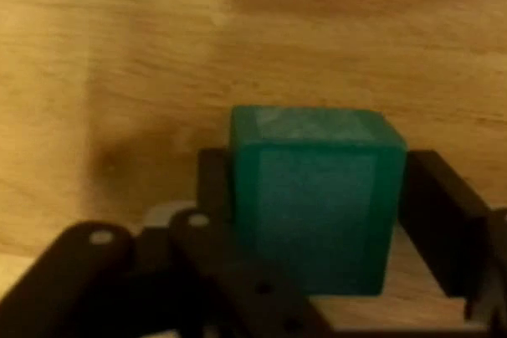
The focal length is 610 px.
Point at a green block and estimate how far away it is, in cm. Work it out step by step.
Position in the image: (319, 156)
Edges: (234, 198), (397, 203)
Size in pixels = sqrt((397 - 234)**2 + (203 - 198)**2) = 163 px
Real size ~ 3.4 cm
Depth = focal length * real size / size in pixels = 610 * 3.4 / 163 = 12.7 cm
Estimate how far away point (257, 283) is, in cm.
9.1
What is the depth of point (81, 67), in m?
0.15
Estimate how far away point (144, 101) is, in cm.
15.3
